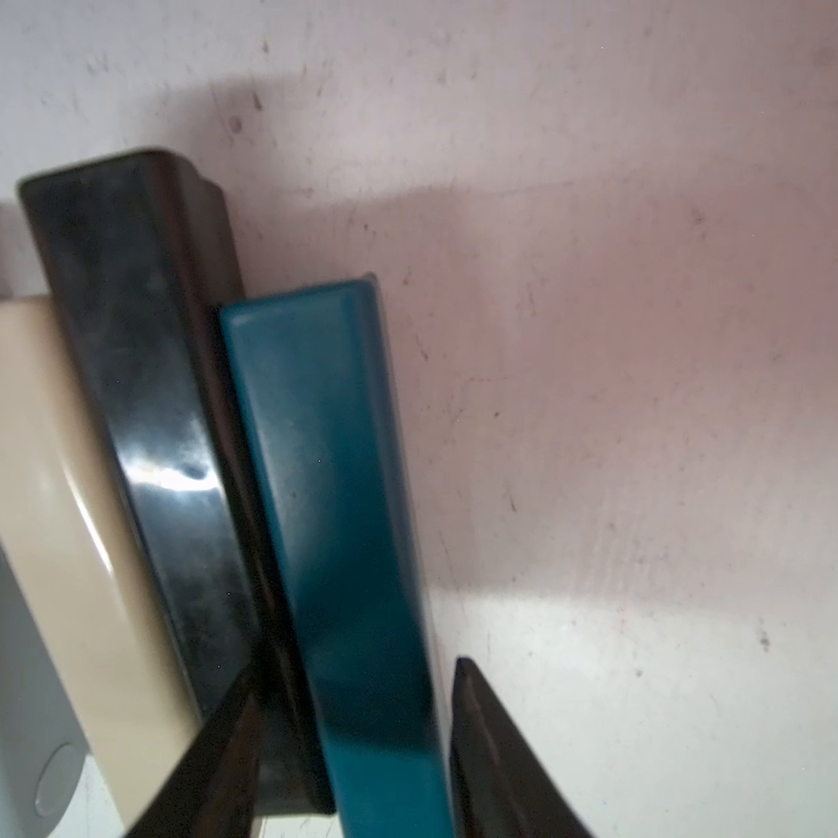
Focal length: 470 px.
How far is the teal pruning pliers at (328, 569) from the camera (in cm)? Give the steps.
Actual size ≈ 2.7 cm
Endpoints: (281, 577), (416, 557)
Size in pixels = √((416 − 281)² + (577 − 557)²) = 136 px
Depth = focal length × actual size / size in pixels = 470 × 2.7 / 136 = 9.3 cm
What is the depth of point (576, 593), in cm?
12.0
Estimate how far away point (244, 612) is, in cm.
9.5
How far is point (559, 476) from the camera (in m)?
0.11
